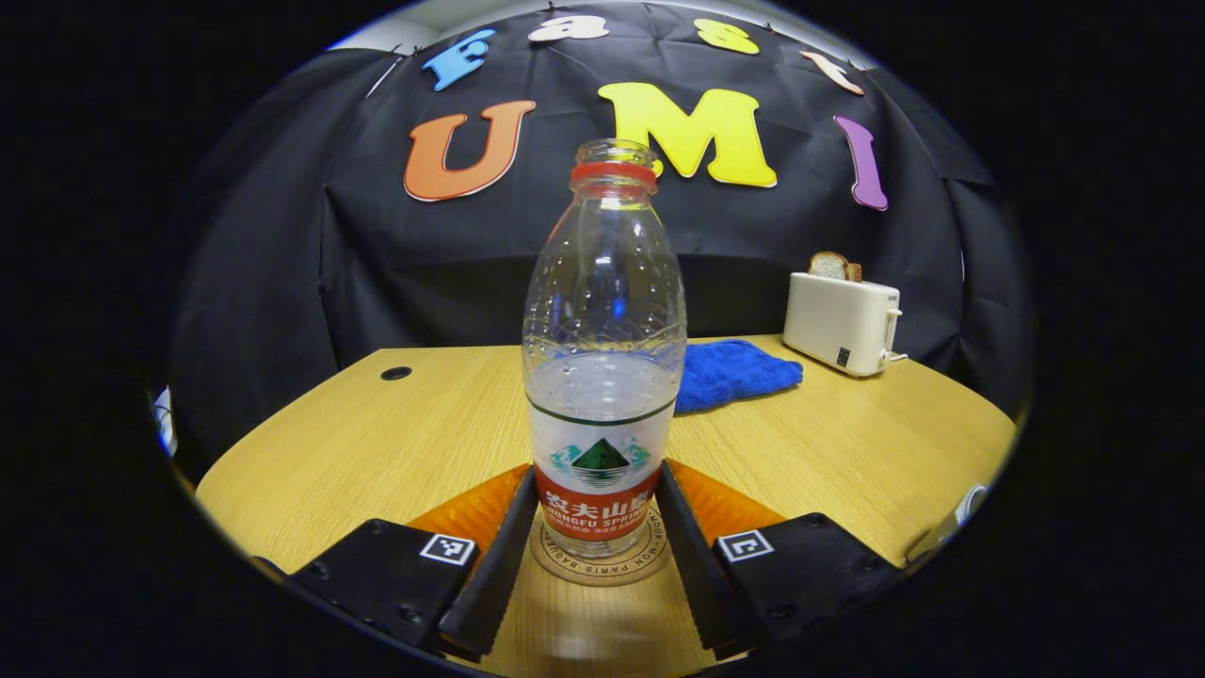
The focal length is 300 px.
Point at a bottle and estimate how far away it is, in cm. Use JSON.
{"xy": [604, 314], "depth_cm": 8.7}
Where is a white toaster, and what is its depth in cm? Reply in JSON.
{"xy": [843, 314], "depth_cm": 33.0}
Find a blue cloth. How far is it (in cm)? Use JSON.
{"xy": [730, 373], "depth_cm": 32.3}
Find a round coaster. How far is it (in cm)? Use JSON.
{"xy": [625, 568], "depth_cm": 11.8}
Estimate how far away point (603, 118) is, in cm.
39.8
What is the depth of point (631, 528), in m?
0.121
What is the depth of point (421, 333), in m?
0.533
